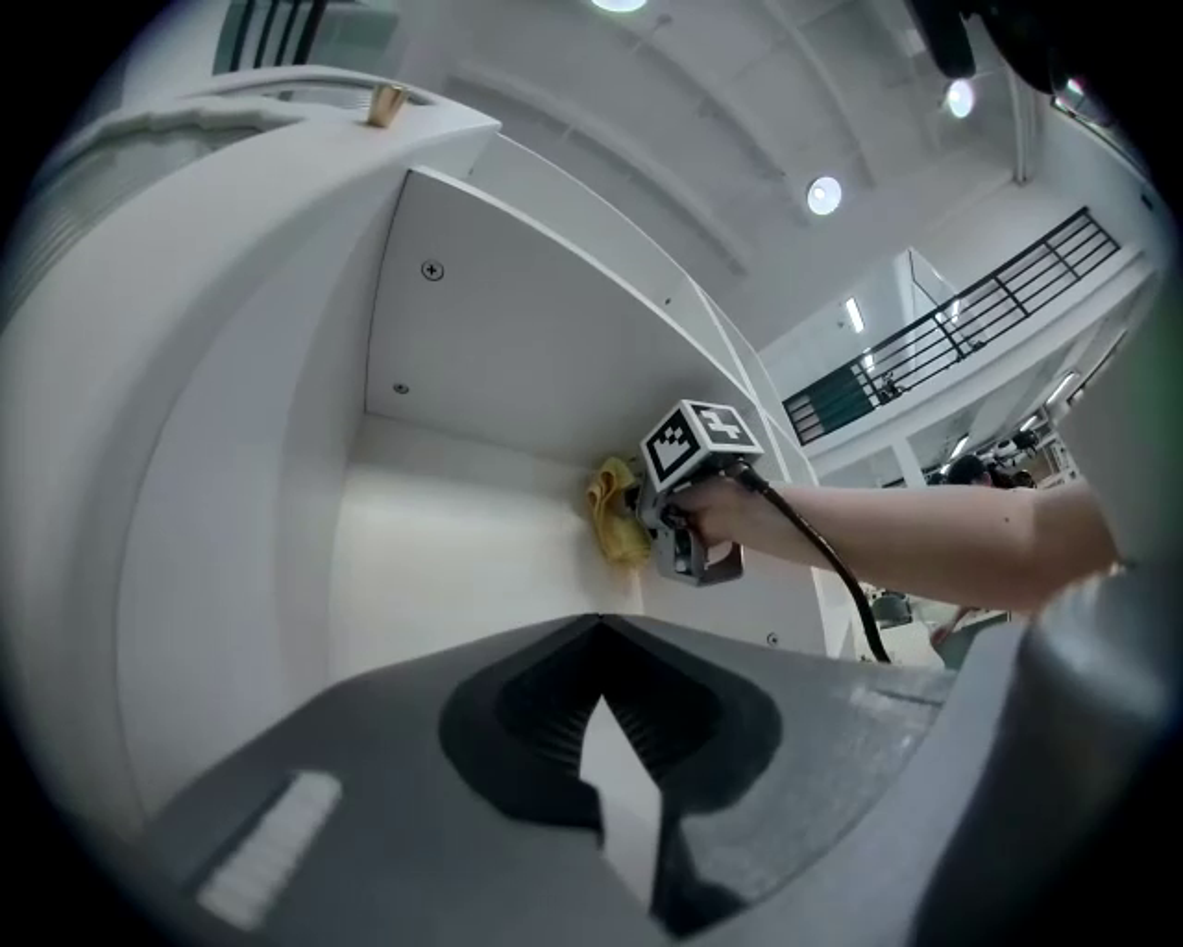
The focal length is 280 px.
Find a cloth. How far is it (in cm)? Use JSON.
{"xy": [612, 509], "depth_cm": 37.5}
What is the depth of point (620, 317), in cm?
19.5
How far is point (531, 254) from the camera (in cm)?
14.4
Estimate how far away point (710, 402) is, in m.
0.30
